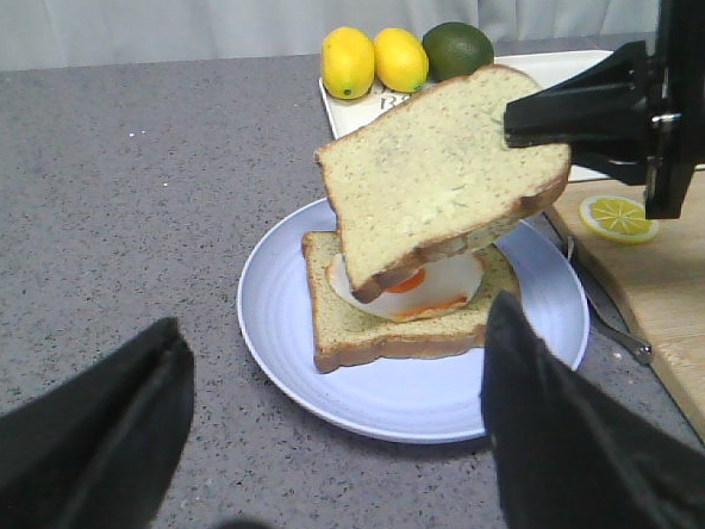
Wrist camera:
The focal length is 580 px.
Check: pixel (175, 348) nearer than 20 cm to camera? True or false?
True.

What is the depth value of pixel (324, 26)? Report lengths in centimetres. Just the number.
72.4

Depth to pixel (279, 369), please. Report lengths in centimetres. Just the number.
35.0

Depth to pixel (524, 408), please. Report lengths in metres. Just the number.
0.098

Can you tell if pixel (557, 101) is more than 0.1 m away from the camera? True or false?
True.

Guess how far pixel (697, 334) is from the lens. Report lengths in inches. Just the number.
14.7

